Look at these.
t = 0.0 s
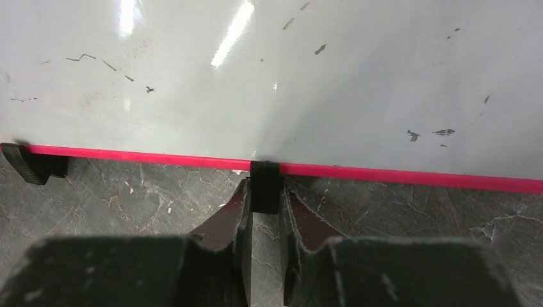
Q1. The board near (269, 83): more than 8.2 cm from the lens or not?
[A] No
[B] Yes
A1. B

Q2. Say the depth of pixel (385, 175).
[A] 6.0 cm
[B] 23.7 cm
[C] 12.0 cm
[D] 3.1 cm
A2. C

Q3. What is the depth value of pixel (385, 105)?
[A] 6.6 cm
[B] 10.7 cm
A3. B

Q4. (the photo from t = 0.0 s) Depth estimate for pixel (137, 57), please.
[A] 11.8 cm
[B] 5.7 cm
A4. A

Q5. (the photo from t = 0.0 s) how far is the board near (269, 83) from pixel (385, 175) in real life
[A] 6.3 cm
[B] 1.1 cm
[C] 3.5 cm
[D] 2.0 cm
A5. A

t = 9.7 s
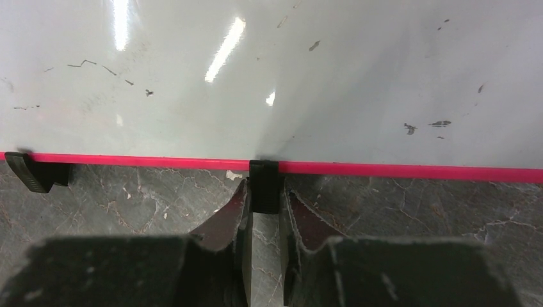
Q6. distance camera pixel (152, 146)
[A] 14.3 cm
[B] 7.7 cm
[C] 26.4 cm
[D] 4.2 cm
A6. A

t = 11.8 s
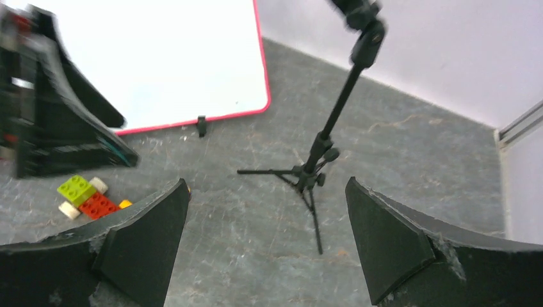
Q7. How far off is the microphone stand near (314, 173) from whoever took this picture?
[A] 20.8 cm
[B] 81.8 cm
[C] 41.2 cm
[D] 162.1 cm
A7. C

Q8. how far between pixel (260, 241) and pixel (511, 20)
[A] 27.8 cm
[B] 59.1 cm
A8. B

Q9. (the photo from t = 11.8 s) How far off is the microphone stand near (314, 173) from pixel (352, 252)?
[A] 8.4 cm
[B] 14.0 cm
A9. B

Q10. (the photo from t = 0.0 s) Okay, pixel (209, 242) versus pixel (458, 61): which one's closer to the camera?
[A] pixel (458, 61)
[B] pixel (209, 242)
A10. B

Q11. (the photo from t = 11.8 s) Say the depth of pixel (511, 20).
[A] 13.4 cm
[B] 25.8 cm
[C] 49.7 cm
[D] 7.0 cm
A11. C

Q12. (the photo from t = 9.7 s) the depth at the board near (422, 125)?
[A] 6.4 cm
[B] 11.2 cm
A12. B

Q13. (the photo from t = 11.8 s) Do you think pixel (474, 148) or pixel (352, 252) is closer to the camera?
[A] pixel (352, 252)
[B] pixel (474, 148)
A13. A

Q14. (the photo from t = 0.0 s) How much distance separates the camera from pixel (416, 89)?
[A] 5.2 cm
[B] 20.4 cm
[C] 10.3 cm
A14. C

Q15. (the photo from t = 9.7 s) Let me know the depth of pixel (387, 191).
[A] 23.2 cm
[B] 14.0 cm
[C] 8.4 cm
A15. B

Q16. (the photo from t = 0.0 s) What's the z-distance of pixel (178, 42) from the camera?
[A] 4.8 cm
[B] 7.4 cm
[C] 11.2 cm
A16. C

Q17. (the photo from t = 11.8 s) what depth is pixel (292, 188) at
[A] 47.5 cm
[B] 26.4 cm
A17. A

